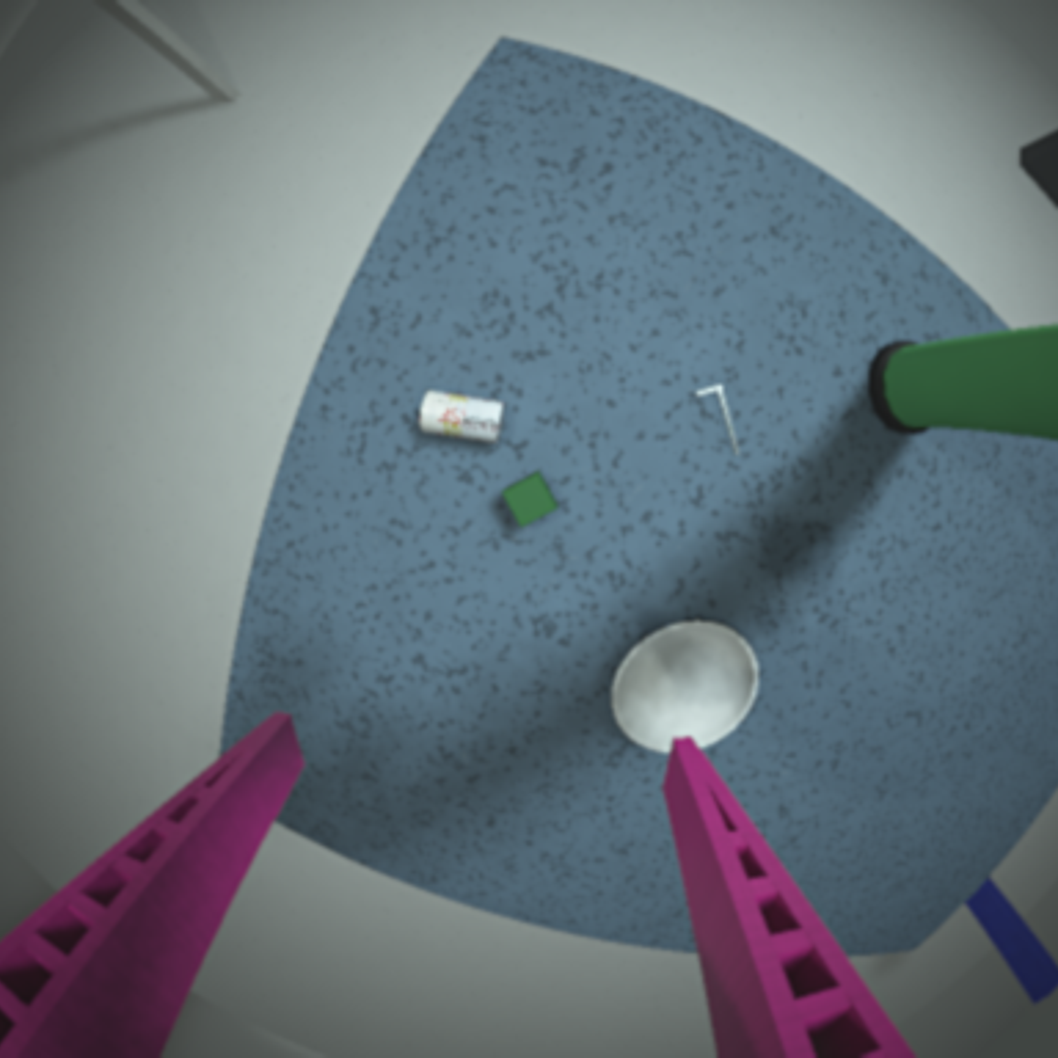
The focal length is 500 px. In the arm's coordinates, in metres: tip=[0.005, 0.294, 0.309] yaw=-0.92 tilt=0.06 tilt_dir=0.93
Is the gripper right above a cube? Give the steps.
Cube: pixel (530, 500)
Where the gripper would land: (536, 515)
Offset right in the image ≈ -0.005 m
Offset up in the image ≈ 0.012 m
Image right, in the arm's axes = (cos(yaw), sin(yaw)) = (cos(-0.92), sin(-0.92)) = (0.606, -0.796)
Image up, in the arm's axes = (-sin(yaw), cos(yaw)) = (0.796, 0.606)
Move = offset right * image right + offset up * image up = -0.005 * (0.606, -0.796) + 0.012 * (0.796, 0.606) = (0.007, 0.011) m
Goal = tip + move = (0.005, 0.294) + (0.007, 0.011) = (0.012, 0.305) m
Distance to move = sqrt(0.007^2 + 0.011^2) = 0.013 m
Lined up (within 0.02 m)? 0.013 < 0.02, so yes
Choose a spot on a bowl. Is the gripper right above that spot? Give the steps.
Bowl: pixel (684, 684)
Where the gripper would land: (536, 515)
Offset right in the image ≈ 0.142 m
Offset up in the image ≈ -0.161 m
Image right, in the arm's axes = (cos(yaw), sin(yaw)) = (cos(-0.92), sin(-0.92)) = (0.606, -0.796)
Image up, in the arm's axes = (-sin(yaw), cos(yaw)) = (0.796, 0.606)
Move = offset right * image right + offset up * image up = 0.142 * (0.606, -0.796) + (-0.161) * (0.796, 0.606) = (-0.042, -0.211) m
Goal = tip + move = (0.005, 0.294) + (-0.042, -0.211) = (-0.037, 0.083) m
Distance to move = sqrt((-0.042)^2 + (-0.211)^2) = 0.215 m
Lined up (within 0.02 m)? 0.215 >= 0.02, so no
